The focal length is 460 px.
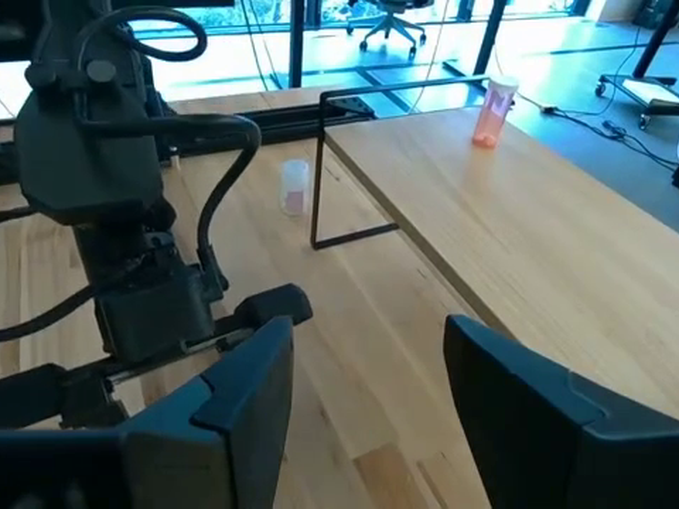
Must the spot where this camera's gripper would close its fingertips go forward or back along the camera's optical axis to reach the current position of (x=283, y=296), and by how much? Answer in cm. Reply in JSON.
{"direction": "forward", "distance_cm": 20.8}

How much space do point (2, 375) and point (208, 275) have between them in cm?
23.1

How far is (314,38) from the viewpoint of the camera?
3459 mm

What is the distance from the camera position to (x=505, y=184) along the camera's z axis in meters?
0.380

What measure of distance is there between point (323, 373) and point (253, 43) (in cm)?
304.4

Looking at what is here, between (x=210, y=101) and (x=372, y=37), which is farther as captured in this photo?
(x=372, y=37)

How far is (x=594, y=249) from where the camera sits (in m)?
0.324

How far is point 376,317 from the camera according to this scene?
1.479 feet

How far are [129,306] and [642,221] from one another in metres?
0.369

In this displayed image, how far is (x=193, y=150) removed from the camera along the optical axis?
0.634 m

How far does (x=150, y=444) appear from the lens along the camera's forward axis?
0.039 m

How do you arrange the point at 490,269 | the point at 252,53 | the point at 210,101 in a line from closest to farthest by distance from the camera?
the point at 490,269 < the point at 210,101 < the point at 252,53

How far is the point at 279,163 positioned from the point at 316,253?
192 mm

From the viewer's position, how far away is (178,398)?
0.066m

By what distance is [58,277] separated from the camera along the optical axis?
44.7cm

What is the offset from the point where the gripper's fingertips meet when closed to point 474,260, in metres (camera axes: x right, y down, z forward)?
(0.080, -0.015, 0.196)

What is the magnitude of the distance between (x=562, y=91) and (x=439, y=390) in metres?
3.302

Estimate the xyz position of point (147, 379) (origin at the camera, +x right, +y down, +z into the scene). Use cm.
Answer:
(-15.8, 10.3, 37.5)

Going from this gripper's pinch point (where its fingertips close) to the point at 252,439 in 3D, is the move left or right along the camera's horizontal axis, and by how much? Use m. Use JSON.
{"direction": "left", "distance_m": 0.022}

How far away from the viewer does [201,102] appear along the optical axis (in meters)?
0.750

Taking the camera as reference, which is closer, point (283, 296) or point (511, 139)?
point (283, 296)

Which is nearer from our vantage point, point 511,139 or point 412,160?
point 412,160

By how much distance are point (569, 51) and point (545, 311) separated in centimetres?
422.1

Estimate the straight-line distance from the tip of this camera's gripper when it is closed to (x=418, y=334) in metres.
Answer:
0.343

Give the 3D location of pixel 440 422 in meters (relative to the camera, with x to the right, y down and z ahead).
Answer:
(0.083, 0.137, 0.374)

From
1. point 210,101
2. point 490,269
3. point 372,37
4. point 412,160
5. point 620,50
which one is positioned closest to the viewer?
point 490,269

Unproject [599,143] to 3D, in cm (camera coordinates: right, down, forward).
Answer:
(148.7, -63.6, 263.3)
